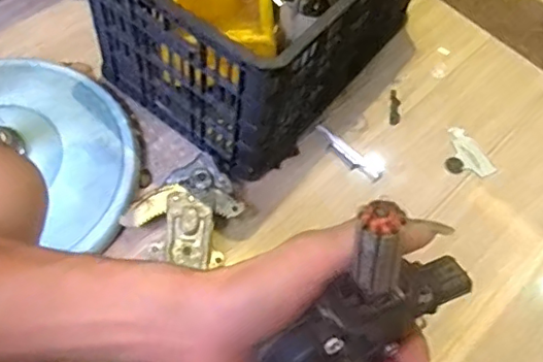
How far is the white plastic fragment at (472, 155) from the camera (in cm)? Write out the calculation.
Edge pixels: (450, 128), (486, 176)
True size ≈ 9.9 cm
Apparent size = √((486 − 450)² + (176 − 128)²) = 60 px
Focal length ≈ 600 px
Distance from the camera = focal length × true size / apparent size = 600 × 9.9 / 60 = 99.0 cm
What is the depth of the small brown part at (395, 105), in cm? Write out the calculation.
Edge pixels: (395, 89), (394, 125)
True size ≈ 6.1 cm
Apparent size = √((395 − 394)² + (125 − 89)²) = 36 px
Distance from the camera = focal length × true size / apparent size = 600 × 6.1 / 36 = 101.7 cm
